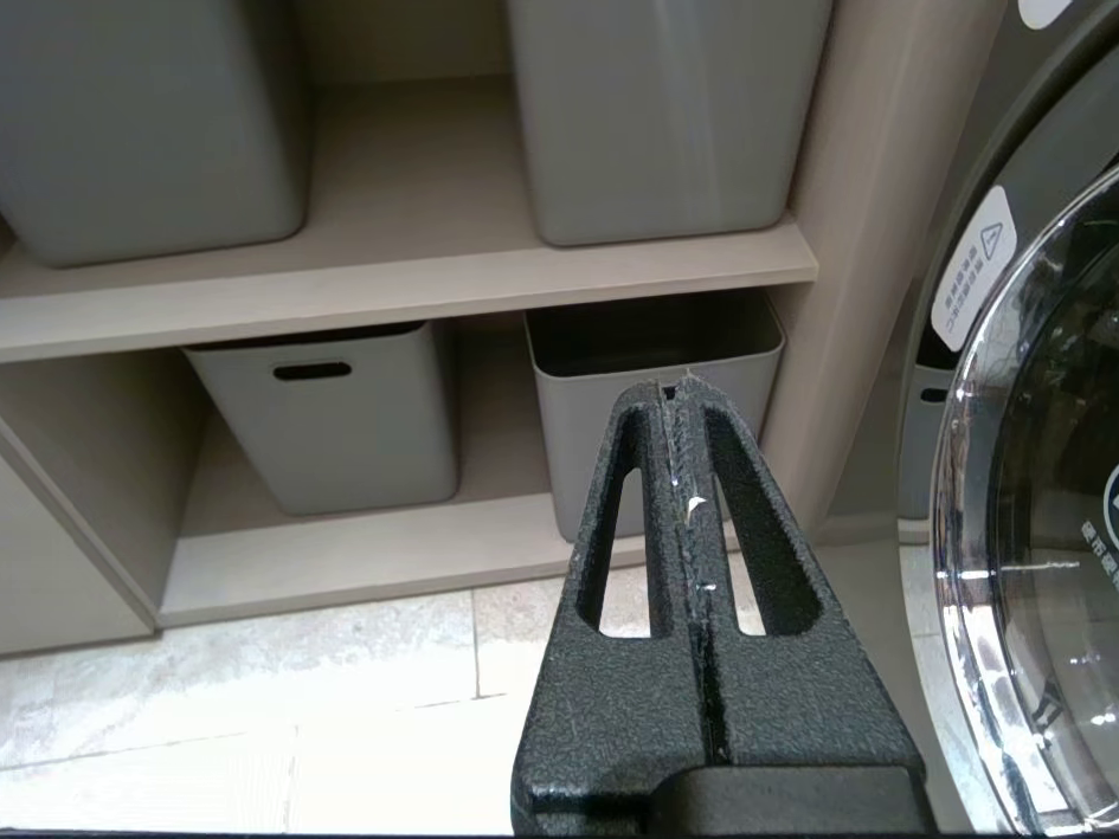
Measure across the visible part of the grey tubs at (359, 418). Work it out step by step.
Real size ≈ 24.0 cm
Opposite edges: (232, 432), (452, 409)
Size in pixels = √((452 − 232)² + (432 − 409)²) = 221 px
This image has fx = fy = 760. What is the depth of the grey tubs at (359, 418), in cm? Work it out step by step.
Distance = focal length × real size / size in pixels = 760 × 24.0 / 221 = 82.5 cm
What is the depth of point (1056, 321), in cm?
39.7
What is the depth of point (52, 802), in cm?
77.5
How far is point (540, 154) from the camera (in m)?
0.618
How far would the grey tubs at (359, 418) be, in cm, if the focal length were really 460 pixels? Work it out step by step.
Distance = focal length × real size / size in pixels = 460 × 24.0 / 221 = 50.0 cm
